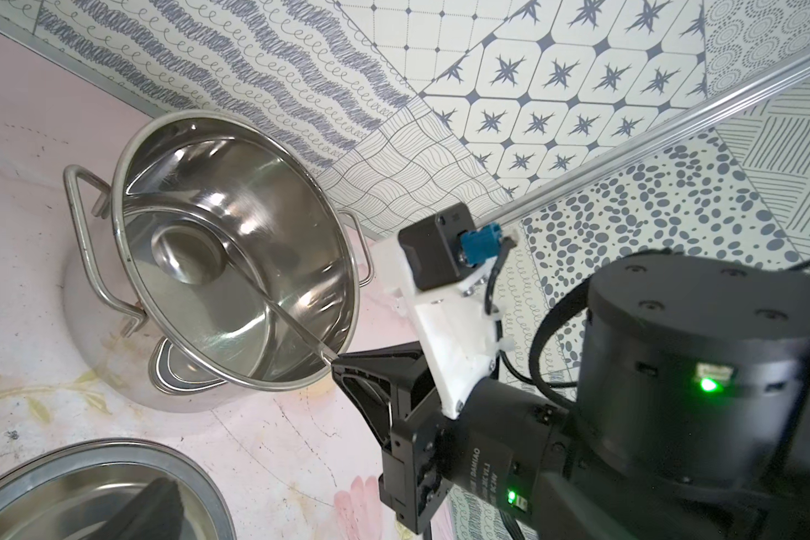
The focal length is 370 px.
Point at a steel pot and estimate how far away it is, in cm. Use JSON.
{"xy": [207, 179], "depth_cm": 45.2}
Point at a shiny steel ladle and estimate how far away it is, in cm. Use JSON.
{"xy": [192, 257], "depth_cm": 48.2}
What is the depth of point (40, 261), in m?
0.360
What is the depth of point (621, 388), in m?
0.125
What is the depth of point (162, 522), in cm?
8.8
